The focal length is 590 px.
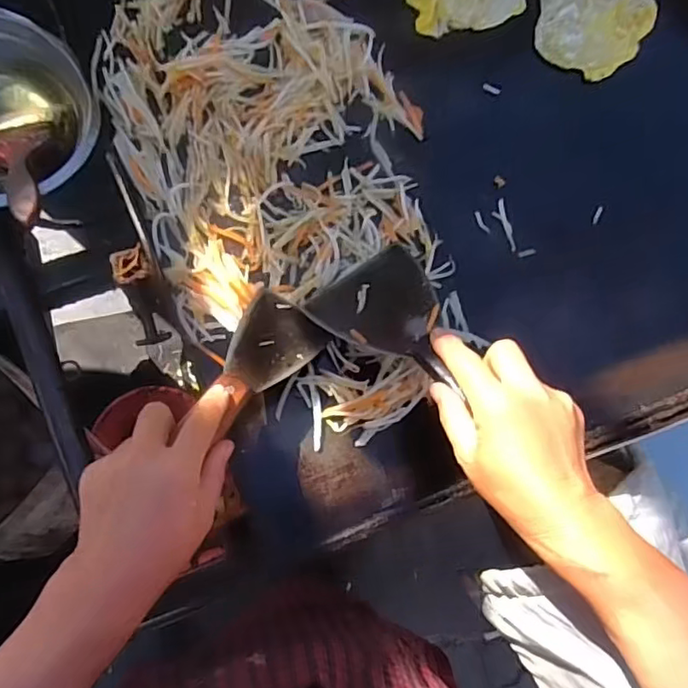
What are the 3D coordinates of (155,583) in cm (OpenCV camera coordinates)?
(-11.0, 13.9, 32.0)

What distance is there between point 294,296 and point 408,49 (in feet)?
0.866

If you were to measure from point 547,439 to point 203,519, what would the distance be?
8.52 inches

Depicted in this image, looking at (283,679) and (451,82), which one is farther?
(451,82)

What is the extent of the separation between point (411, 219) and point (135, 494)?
0.332 metres

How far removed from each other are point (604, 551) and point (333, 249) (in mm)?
304

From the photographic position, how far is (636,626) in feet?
1.110

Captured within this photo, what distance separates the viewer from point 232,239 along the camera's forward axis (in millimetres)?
510

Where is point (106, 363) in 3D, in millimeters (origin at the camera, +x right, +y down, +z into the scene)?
(-559, 48, 1339)

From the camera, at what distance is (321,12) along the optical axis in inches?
23.09

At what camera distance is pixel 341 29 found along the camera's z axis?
581 millimetres

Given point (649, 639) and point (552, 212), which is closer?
point (649, 639)

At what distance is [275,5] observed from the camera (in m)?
0.581

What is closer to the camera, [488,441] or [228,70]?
[488,441]

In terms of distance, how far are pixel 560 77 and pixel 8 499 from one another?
0.902m

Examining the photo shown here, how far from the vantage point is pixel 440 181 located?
560 millimetres

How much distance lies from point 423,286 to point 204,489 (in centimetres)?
23.2

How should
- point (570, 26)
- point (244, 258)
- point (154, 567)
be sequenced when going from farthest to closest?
point (570, 26) → point (244, 258) → point (154, 567)

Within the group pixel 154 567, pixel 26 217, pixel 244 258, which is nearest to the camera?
pixel 154 567

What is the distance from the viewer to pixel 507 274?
54.0 centimetres

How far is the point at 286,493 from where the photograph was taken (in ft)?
1.499

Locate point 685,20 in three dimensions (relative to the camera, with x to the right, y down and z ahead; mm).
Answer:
(352, -332, 718)

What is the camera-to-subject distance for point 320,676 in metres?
0.385
